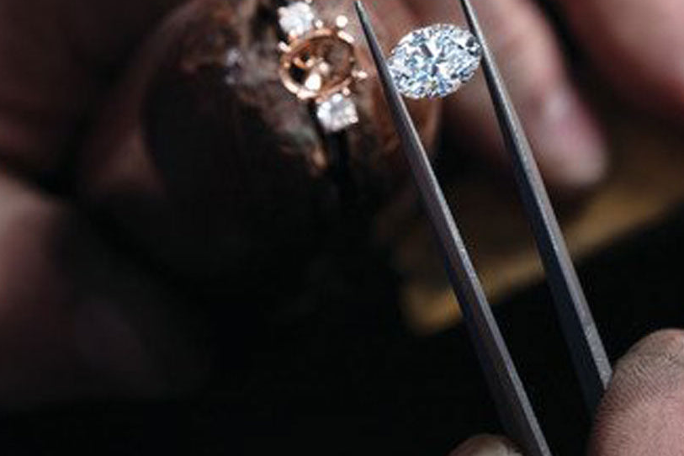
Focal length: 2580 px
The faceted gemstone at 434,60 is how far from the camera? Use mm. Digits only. 263
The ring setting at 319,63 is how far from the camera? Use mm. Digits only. 293
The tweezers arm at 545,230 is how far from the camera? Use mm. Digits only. 255
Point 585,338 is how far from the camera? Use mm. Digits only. 261
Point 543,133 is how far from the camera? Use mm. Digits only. 391
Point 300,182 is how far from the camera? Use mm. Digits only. 304
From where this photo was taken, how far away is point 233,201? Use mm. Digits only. 310
